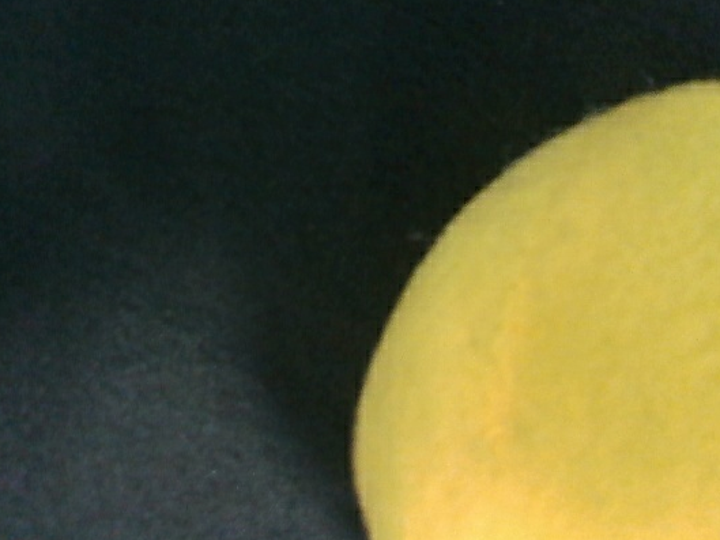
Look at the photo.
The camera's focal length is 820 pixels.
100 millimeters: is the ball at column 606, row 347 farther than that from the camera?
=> no
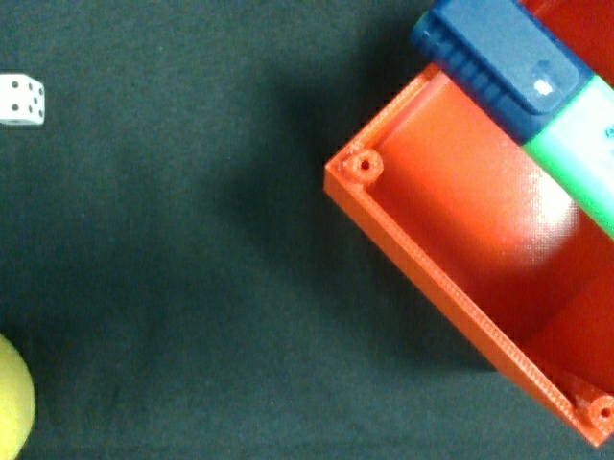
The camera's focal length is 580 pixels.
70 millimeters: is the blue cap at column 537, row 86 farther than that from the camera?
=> yes
